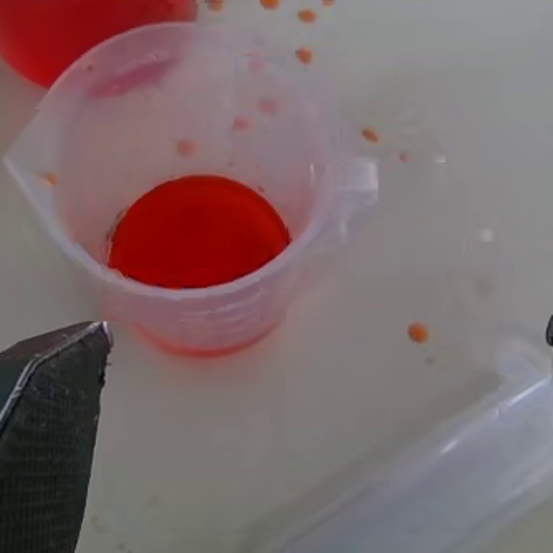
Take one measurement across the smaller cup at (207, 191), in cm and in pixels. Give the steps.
Physical span ≈ 10.2 cm
Opposite edges: (107, 41), (286, 310)
Span in pixels = √((286 - 107)² + (310 - 41)²) = 323 px
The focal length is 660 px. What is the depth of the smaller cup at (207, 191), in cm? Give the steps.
Distance from the camera = focal length · physical span / span in pixels = 660 · 10.2 / 323 = 20.8 cm
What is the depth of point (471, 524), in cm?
20.6
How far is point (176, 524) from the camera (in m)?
0.206
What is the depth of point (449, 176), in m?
0.260
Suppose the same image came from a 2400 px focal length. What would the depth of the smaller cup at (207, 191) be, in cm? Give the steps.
Distance from the camera = focal length · physical span / span in pixels = 2400 · 10.2 / 323 = 75.8 cm
